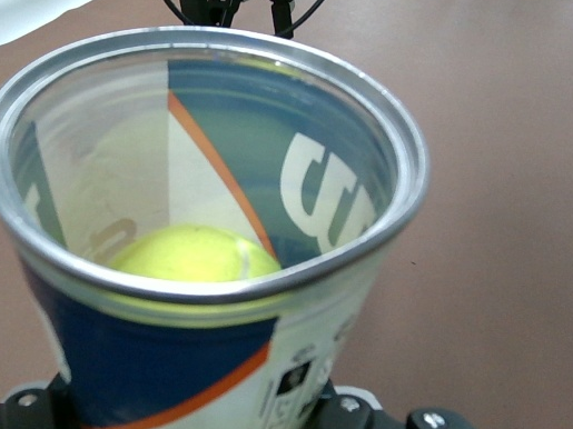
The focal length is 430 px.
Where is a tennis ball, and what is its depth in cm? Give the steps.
Pixel: (184, 252)
Edge pixels: (119, 253), (267, 253)
Apparent span = 267 − 119 = 148 px
Physical span ≈ 5.5 cm
Depth = focal length × physical span ÷ apparent span = 430 × 5.5 ÷ 148 = 16.0 cm
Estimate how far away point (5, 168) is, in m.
0.090
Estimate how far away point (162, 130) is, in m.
0.144
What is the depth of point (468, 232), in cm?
35.5
